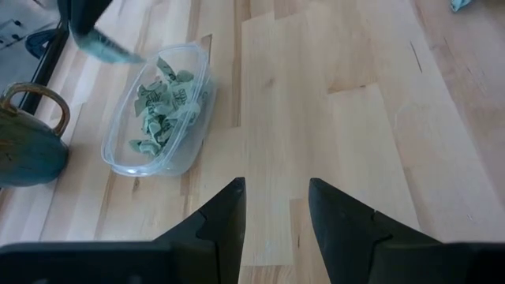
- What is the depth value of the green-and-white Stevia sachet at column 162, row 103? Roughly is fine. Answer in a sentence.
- The camera is 253 mm from the green-and-white Stevia sachet at column 162, row 103.
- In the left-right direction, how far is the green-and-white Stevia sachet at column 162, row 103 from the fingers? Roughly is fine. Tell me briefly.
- About 103 mm left.
